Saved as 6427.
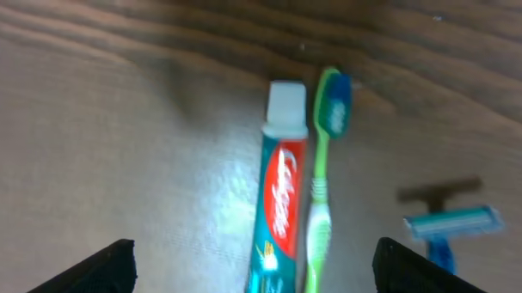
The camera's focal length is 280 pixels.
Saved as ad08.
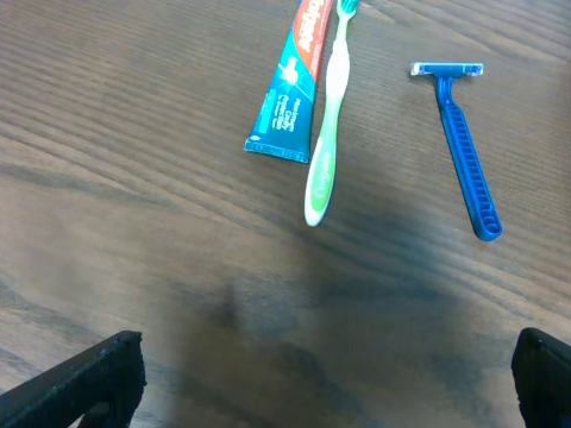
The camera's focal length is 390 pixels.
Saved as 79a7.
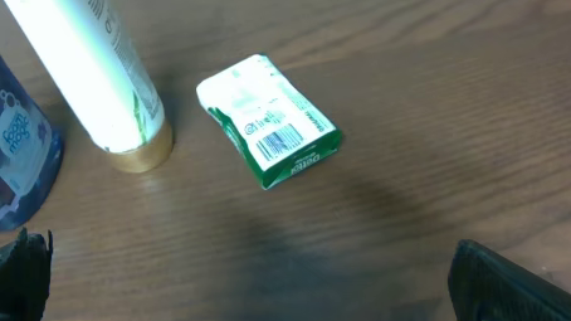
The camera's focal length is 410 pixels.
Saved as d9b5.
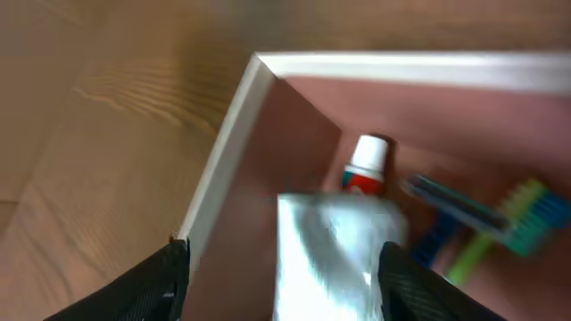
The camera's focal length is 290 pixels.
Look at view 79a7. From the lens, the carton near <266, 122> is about 0.243 metres away.
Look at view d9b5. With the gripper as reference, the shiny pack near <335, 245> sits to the right.
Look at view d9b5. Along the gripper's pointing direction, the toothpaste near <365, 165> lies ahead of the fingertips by 0.068 metres.
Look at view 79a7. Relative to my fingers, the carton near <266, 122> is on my right.
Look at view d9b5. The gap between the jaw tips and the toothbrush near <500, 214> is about 0.104 metres.
